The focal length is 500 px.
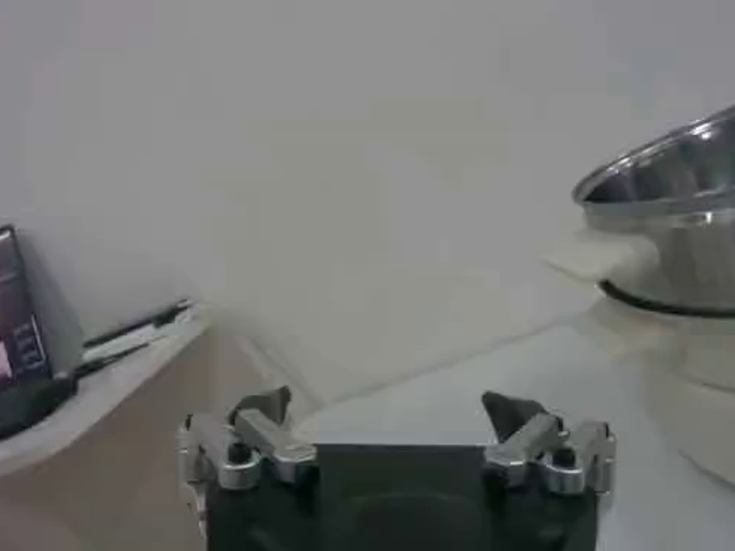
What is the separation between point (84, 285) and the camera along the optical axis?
0.793 metres

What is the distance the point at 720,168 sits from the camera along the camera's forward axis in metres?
0.448

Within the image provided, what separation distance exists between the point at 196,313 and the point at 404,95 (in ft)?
1.414

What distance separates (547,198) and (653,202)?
0.385m

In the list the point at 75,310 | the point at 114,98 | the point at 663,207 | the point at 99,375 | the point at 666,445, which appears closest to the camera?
the point at 663,207

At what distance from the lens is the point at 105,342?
0.732 m

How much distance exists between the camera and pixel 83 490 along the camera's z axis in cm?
88.3

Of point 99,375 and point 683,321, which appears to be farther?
point 99,375

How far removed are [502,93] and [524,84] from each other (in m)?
0.029

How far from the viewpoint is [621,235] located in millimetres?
318

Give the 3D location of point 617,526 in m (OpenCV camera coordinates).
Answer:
(0.186, 0.187, 0.366)

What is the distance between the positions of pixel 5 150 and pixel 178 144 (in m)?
0.286

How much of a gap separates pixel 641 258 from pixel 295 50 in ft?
1.717

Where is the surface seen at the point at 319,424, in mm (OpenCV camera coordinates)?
(-73, 227, 750)

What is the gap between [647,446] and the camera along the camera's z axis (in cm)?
42.5

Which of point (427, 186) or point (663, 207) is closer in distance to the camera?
point (663, 207)

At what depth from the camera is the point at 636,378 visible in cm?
51.5

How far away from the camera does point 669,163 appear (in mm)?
452

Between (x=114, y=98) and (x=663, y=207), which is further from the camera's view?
(x=114, y=98)

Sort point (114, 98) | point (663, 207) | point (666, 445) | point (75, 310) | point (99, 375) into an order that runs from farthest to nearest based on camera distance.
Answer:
1. point (75, 310)
2. point (114, 98)
3. point (99, 375)
4. point (666, 445)
5. point (663, 207)

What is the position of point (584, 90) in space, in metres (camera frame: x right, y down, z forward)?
(0.271, -0.230, 0.614)

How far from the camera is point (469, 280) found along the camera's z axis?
2.313 feet

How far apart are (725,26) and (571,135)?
198 millimetres
